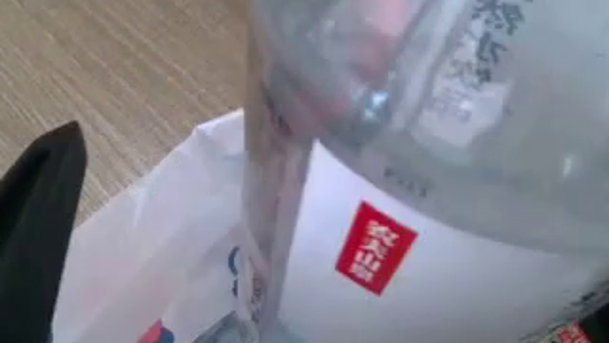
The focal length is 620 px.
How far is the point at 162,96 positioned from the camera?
0.750 feet

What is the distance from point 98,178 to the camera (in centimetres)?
21.0

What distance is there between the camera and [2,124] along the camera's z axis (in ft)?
0.707

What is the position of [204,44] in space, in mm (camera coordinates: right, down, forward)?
(-40, -50, 243)

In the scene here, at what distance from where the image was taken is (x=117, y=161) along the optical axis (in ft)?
0.700

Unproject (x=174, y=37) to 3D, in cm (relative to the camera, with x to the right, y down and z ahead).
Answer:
(-5.2, -5.3, 24.3)

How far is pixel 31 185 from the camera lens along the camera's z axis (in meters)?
0.099

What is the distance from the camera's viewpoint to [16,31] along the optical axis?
0.236 metres

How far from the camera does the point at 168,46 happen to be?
0.240 m

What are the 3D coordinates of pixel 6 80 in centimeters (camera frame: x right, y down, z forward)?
(-11.3, -3.4, 22.5)

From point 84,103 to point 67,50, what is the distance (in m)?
0.027

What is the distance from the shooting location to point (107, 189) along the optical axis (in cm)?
20.8

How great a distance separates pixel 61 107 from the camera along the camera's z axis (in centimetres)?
22.1

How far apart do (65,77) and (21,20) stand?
3.5 cm
